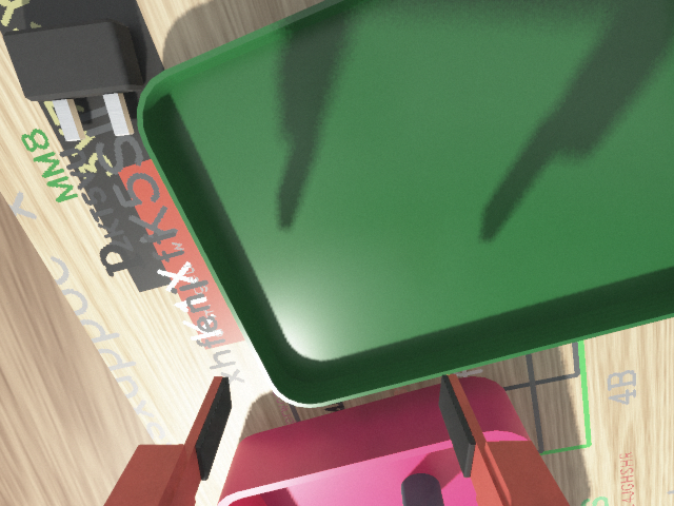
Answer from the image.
(1) Depth of the point at (215, 278) from the viewer? Report lengths in m. Roughly is fine. Answer in JSON.
Solution: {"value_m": 0.17}
(2) Identify the one closer to the camera: the point at (425, 110) or the point at (395, 375). Answer in JSON.
Solution: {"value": "point at (425, 110)"}
(3) Less than 0.3 m from the camera: is that where the charger at (77, 69) is? Answer in JSON.
Solution: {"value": true}
(4) Between the point at (282, 283) and the point at (566, 482), which is further from where the shot was taken? Answer in JSON.
Solution: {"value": "point at (566, 482)"}
(5) Could you estimate how far the tray at (425, 182) is from the camera? Report lengths in m. Roughly is fine. Answer in JSON.
Solution: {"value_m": 0.17}
(6) depth of the point at (157, 426)
Report lengths in m. Roughly is fine. Answer in JSON.
Solution: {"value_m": 0.23}
